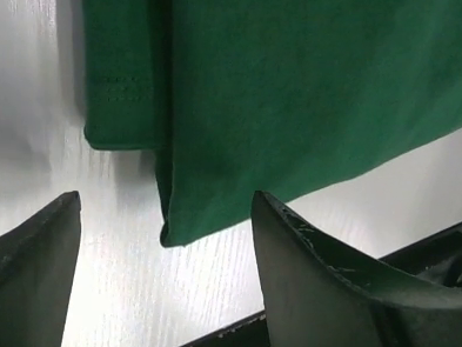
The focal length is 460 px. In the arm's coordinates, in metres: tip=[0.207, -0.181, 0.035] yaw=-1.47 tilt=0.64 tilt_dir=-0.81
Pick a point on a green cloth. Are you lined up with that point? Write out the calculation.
Green cloth: at (299, 20)
Going straight down, the gripper lands at: (127, 160)
Error right in the image ≈ 0.062 m
Error up in the image ≈ 0.046 m
Image right, in the arm's axes = (cos(yaw), sin(yaw)) = (cos(-1.47), sin(-1.47)) = (0.101, -0.995)
Image up, in the arm's axes = (-sin(yaw), cos(yaw)) = (0.995, 0.101)
Move = error right * image right + error up * image up = 0.062 * (0.101, -0.995) + 0.046 * (0.995, 0.101) = (0.052, -0.057) m
Target = tip + move = (0.207, -0.181) + (0.052, -0.057) = (0.259, -0.238) m
Distance to move = sqrt(0.052^2 + (-0.057)^2) = 0.077 m
Lined up (within 0.02 m)? 0.077 >= 0.02, so no
